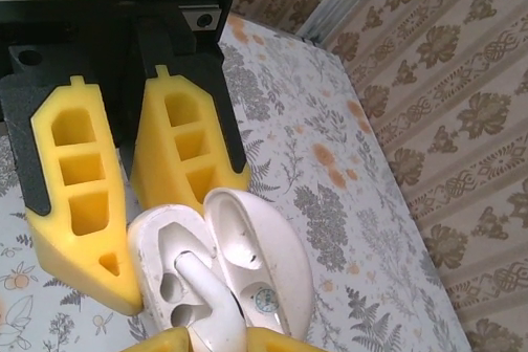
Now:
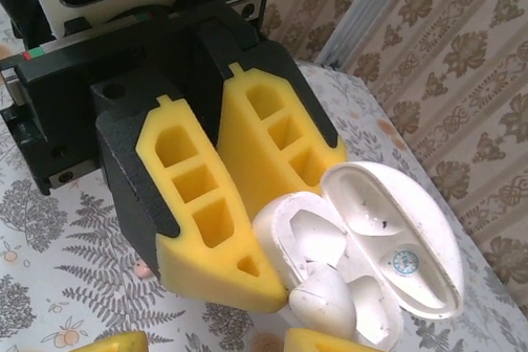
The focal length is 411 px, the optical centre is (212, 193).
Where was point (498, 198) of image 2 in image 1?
[444, 189]
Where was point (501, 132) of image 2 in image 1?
[457, 127]
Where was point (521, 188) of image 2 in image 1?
[465, 181]
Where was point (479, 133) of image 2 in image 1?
[437, 125]
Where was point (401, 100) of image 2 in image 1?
[373, 83]
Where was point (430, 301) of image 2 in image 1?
moved
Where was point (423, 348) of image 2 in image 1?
[352, 318]
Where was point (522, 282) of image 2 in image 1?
[452, 267]
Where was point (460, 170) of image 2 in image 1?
[415, 158]
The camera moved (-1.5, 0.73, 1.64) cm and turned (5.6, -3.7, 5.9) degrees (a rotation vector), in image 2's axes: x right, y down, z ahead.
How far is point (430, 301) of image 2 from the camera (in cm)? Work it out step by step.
In image 1: it moved, so can't triangulate
Estimated depth ≈ 10.3 cm
